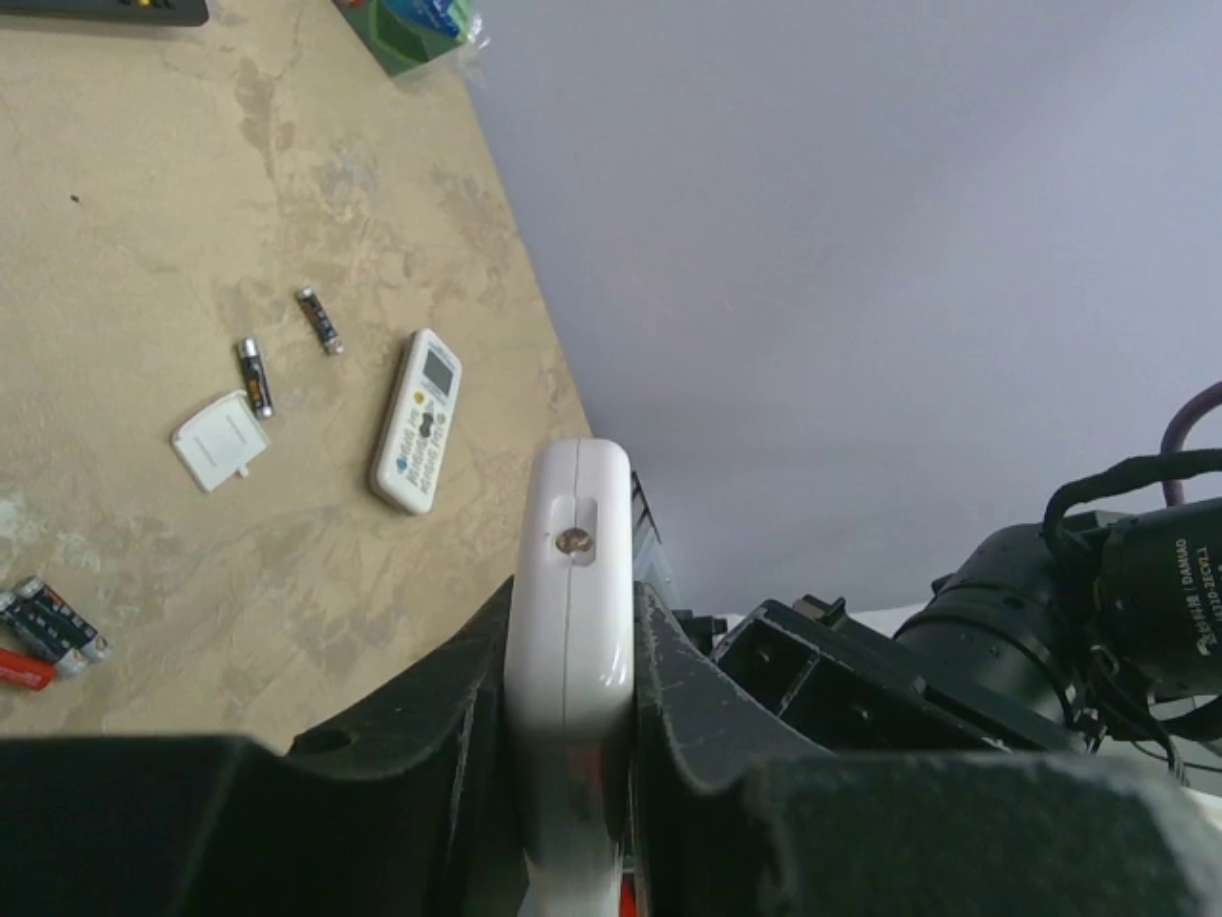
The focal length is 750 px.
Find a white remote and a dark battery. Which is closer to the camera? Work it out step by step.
White remote: at (405, 469), depth ≈ 47.4 cm
Dark battery: at (31, 591), depth ≈ 28.0 cm
Comparison: 28.0 < 47.4
Closer: dark battery
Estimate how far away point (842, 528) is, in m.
0.81
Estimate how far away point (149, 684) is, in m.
0.32
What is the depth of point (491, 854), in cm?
9.3
